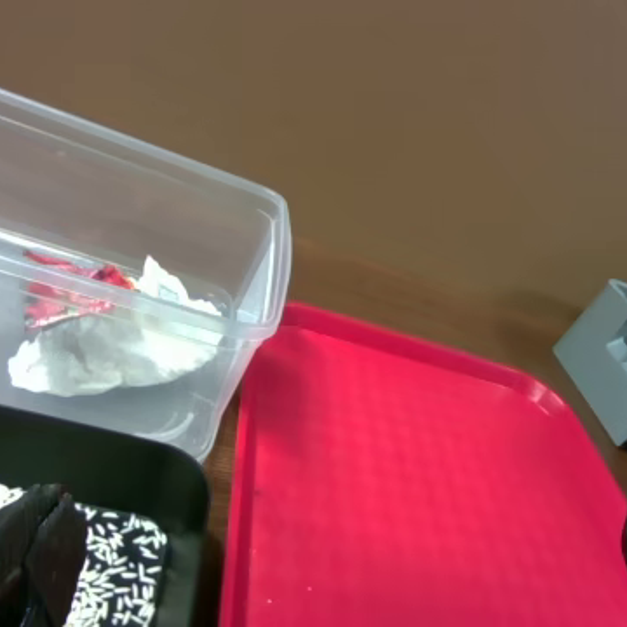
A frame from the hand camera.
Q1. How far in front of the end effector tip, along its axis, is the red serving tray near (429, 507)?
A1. 19.2 cm along the approach axis.

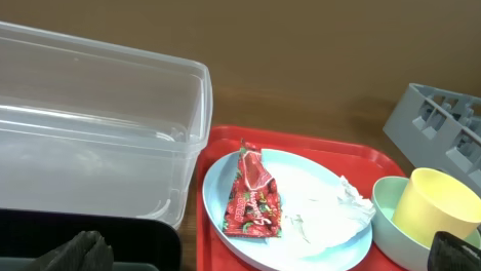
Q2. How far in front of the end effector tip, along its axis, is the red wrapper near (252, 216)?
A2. 19.2 cm along the approach axis.

